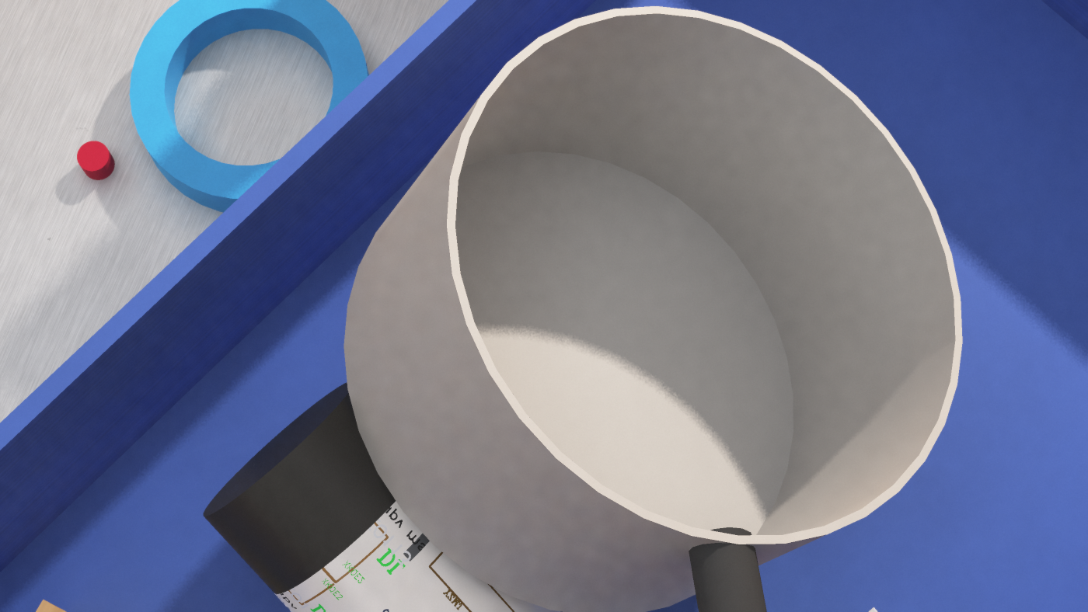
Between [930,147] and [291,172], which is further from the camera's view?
[930,147]

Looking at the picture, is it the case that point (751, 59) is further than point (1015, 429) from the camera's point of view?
No

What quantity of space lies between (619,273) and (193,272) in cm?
16.9

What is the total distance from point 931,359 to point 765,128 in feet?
0.373

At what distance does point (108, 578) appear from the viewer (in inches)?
34.77

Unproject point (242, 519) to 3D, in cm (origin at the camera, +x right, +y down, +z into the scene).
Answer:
(-11.1, 7.8, 75.0)

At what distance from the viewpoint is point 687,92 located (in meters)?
0.789

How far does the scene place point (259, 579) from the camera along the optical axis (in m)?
0.882

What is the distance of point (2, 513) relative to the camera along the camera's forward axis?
2.732 ft

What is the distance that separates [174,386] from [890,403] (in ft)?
1.028

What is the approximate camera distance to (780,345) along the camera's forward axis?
2.763 feet

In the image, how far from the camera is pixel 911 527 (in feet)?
2.906

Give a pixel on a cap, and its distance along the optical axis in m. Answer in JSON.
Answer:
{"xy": [95, 160], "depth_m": 0.924}

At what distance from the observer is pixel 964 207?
0.924 meters

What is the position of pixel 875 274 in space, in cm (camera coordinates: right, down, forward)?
(12.7, -1.2, 78.5)

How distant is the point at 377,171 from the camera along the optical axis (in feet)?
2.909

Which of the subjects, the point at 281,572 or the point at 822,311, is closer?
the point at 281,572

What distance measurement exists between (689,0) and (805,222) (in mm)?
183
